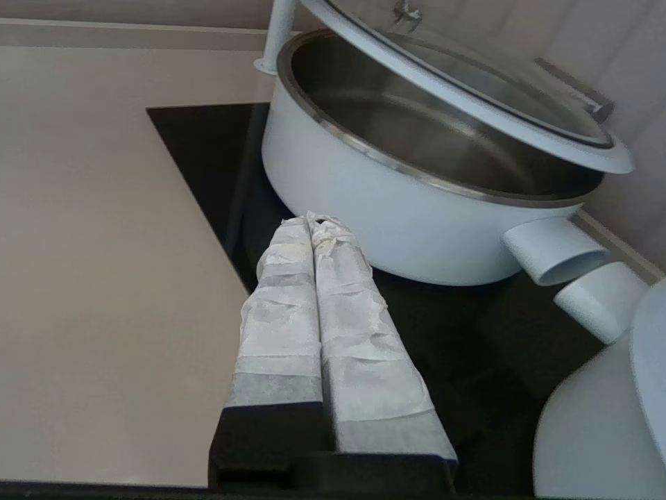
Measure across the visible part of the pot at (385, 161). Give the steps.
True size ≈ 28.9 cm
Edges: (269, 117), (590, 238)
Apparent size = √((590 - 269)² + (238 - 117)²) = 343 px
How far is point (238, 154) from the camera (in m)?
0.49
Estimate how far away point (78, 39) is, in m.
0.59
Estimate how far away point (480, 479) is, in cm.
28.5
